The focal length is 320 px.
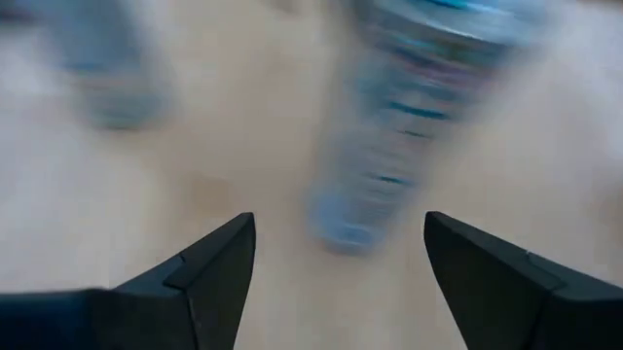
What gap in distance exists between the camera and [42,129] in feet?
0.689

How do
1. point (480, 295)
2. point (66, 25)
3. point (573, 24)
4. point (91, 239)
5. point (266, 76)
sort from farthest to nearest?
point (573, 24) > point (266, 76) > point (91, 239) > point (66, 25) > point (480, 295)

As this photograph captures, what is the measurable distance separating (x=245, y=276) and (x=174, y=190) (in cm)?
12.6

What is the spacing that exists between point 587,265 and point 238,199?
22.4 cm

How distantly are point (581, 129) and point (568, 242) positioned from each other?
122mm

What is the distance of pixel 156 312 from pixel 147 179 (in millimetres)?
169

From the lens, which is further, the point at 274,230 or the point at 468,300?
the point at 274,230

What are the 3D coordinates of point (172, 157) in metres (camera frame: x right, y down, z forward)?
(-0.090, -0.011, 0.209)

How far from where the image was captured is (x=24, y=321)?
0.036m

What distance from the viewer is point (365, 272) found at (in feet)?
0.592

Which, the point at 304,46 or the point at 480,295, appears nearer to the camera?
the point at 480,295

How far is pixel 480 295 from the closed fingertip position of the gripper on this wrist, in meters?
0.046

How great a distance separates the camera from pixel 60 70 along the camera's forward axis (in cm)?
24.1

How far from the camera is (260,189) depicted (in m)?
0.203

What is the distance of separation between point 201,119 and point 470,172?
20.0 centimetres

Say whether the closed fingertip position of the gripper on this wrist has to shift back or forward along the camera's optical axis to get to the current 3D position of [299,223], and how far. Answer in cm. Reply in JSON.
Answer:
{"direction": "forward", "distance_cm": 8.4}

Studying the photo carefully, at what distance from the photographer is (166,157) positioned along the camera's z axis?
0.683 feet

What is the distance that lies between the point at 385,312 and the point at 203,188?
0.130m

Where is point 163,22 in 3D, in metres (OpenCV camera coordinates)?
(-0.134, -0.139, 0.288)

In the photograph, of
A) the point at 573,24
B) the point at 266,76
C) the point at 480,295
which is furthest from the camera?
the point at 573,24

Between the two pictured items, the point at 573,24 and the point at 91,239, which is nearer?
the point at 91,239

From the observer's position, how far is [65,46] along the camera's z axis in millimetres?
164

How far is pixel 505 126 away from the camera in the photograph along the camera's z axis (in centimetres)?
25.9

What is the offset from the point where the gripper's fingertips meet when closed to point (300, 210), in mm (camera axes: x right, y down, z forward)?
(-16, 4, 89)

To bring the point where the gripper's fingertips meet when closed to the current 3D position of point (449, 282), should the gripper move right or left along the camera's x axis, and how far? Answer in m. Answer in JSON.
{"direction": "right", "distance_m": 0.030}

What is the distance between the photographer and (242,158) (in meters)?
0.214

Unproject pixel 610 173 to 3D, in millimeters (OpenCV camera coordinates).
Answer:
(235, -1, 243)
